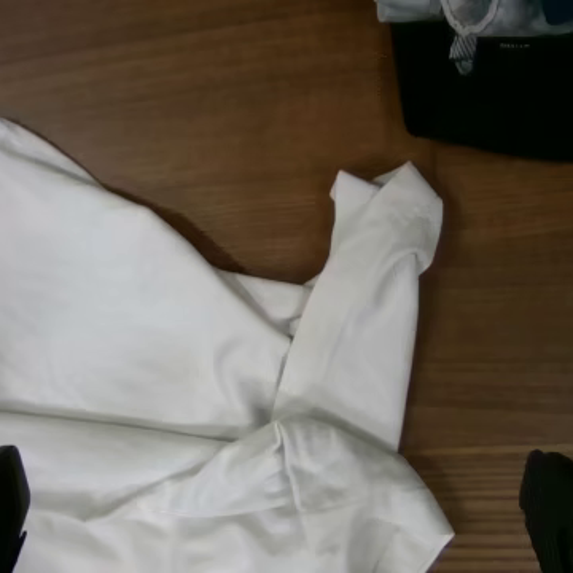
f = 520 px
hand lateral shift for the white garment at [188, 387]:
0.06 m left
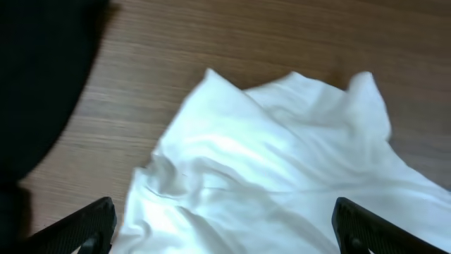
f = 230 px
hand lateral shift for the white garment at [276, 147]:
0.05 m right
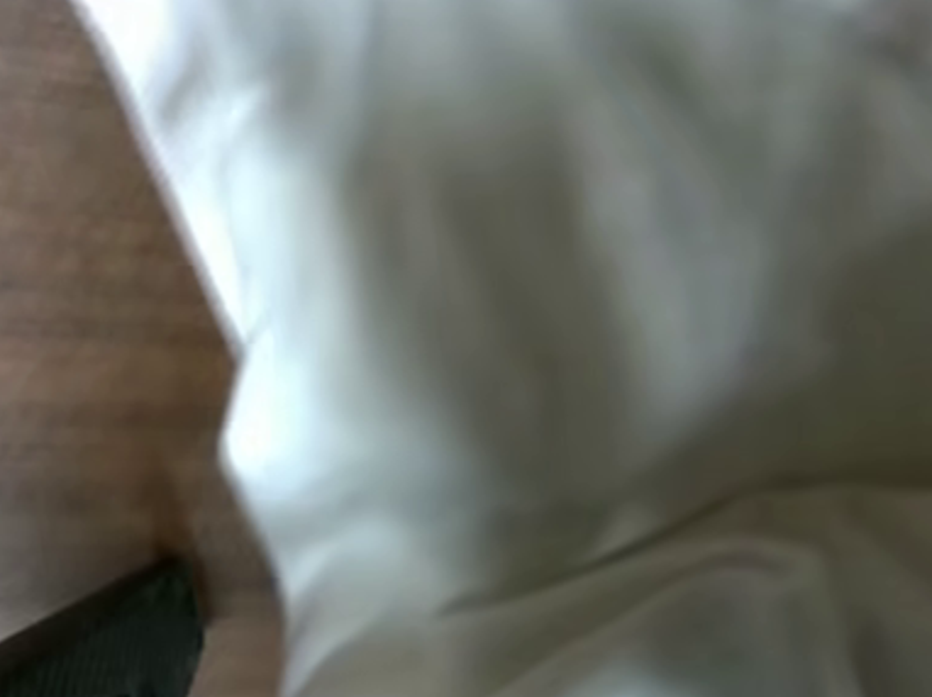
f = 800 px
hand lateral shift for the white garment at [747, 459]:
0.02 m right
